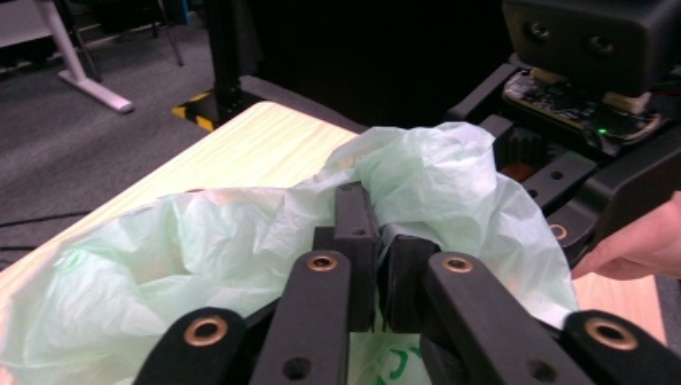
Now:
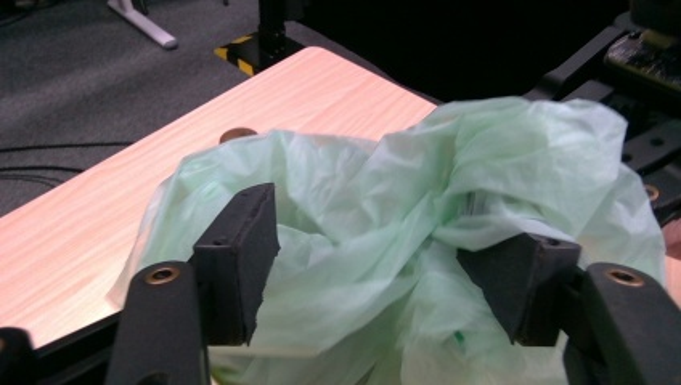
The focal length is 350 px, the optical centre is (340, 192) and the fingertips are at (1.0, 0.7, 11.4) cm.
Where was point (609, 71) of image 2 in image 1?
[509, 106]
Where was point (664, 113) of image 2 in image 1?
[560, 144]
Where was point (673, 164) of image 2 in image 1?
[576, 199]
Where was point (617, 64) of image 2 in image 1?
[514, 100]
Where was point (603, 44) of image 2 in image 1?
[498, 81]
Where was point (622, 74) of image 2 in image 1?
[520, 109]
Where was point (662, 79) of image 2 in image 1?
[552, 112]
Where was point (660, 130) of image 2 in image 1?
[560, 162]
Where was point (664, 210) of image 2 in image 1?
[575, 246]
